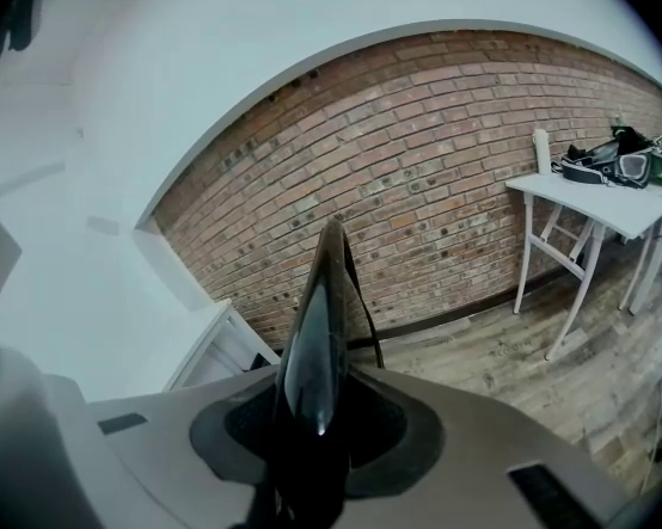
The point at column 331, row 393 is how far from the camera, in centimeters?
7.8 cm

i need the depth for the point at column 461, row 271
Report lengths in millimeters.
811 mm

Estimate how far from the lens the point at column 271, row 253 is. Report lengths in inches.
34.5 in

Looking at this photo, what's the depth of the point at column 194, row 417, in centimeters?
4.1 cm

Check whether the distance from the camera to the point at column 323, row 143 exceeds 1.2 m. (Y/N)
N

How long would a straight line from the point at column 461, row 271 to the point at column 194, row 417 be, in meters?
1.048 m

